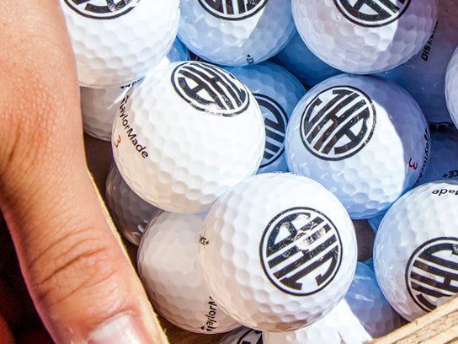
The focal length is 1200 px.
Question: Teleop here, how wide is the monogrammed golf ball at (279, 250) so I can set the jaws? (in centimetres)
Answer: 4.3 cm

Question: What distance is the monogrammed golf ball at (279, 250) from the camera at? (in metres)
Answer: 0.324 m

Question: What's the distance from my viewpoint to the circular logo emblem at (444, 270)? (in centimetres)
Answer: 33.5 cm

